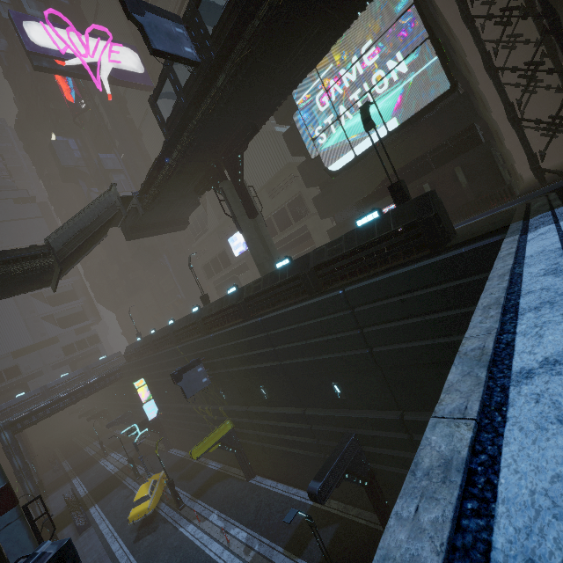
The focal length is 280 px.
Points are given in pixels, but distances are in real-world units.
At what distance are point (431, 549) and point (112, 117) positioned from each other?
6758cm

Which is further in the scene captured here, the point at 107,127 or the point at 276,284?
the point at 107,127

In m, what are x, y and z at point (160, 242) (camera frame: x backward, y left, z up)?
(-53.34, 22.92, 7.42)

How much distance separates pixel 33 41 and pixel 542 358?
162ft

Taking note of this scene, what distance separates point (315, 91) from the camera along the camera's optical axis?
20781 mm

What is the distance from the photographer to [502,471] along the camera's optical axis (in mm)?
1419

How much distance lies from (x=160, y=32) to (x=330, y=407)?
1954 cm

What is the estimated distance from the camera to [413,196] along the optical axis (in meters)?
18.9

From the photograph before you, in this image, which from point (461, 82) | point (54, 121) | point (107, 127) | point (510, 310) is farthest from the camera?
point (54, 121)

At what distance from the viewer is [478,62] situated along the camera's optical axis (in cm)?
4703

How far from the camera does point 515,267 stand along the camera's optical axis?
4320 mm

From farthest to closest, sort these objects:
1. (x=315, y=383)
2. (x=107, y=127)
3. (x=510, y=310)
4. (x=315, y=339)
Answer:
1. (x=107, y=127)
2. (x=315, y=383)
3. (x=315, y=339)
4. (x=510, y=310)

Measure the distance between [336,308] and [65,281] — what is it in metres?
83.2

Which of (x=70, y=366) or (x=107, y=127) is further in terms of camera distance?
(x=70, y=366)

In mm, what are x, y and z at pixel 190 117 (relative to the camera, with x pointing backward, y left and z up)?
(-15883, 5137, 9257)

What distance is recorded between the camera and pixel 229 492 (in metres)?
22.2

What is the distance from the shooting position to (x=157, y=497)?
23.8 metres

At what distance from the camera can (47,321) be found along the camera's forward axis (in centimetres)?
6806

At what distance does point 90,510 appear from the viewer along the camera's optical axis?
29312mm

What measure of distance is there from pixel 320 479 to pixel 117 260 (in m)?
62.5

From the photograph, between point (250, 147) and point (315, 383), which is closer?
point (315, 383)

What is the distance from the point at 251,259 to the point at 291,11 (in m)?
28.0

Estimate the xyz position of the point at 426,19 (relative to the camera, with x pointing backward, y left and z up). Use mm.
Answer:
(-15578, -8008, 14483)
